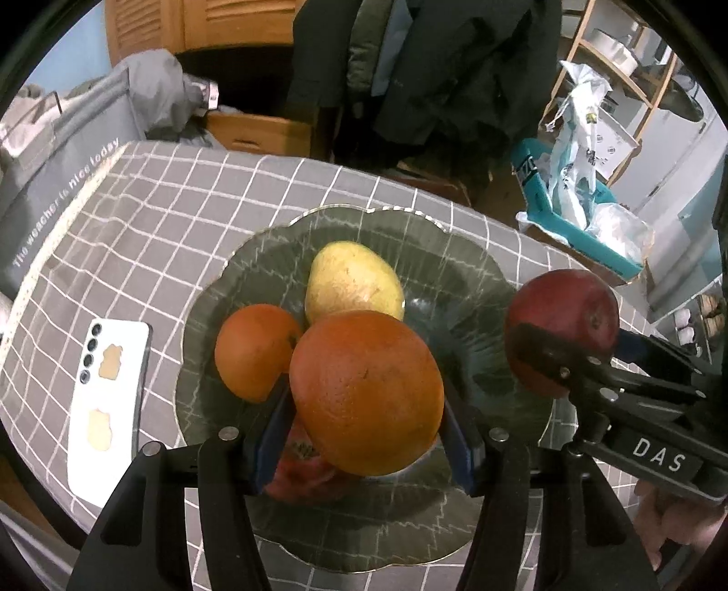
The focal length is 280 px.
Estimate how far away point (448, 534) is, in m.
0.15
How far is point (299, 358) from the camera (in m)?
0.09
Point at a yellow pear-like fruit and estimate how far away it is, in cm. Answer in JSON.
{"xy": [353, 282], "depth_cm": 15.5}
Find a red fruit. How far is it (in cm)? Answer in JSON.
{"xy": [300, 473], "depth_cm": 11.2}
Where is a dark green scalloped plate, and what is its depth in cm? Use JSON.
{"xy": [469, 282], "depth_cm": 20.9}
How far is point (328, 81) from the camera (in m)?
0.36
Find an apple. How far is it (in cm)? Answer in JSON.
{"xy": [562, 328], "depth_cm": 10.4}
